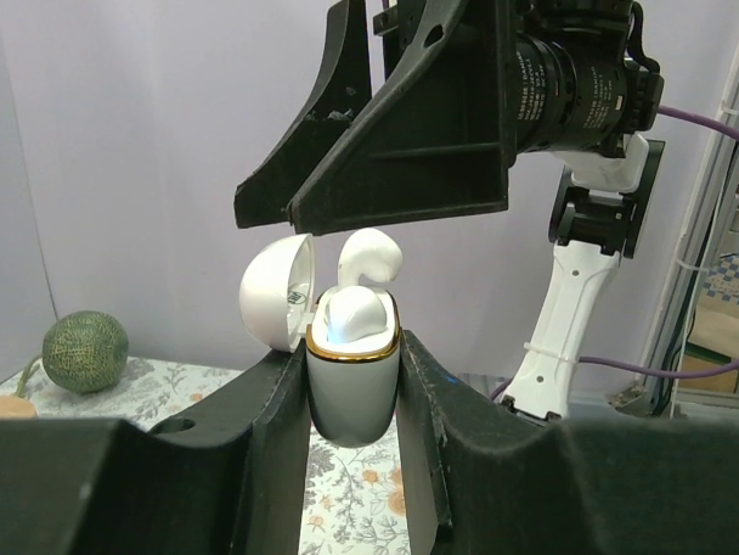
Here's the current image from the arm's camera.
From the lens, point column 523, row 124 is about 22.2cm away.
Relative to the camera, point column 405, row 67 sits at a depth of 16.5cm.
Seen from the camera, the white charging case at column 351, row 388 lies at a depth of 10.8cm.
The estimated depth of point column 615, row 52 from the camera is 25.6cm.
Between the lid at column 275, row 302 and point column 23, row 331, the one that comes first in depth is the lid at column 275, row 302.
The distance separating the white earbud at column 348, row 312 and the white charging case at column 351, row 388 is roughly 1.7cm.
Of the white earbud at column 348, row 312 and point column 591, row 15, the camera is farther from point column 591, row 15.
